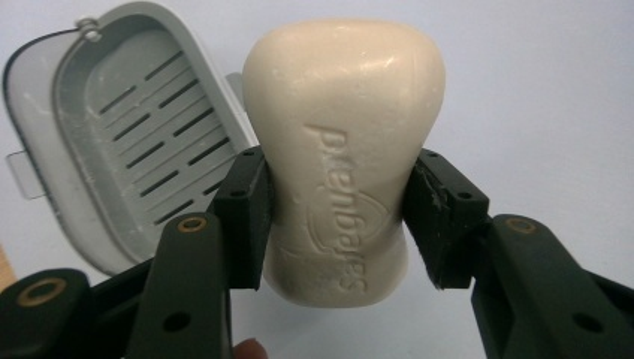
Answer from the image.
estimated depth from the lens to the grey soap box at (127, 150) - 162 millimetres
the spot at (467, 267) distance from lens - 79 millimetres
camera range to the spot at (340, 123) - 80 millimetres
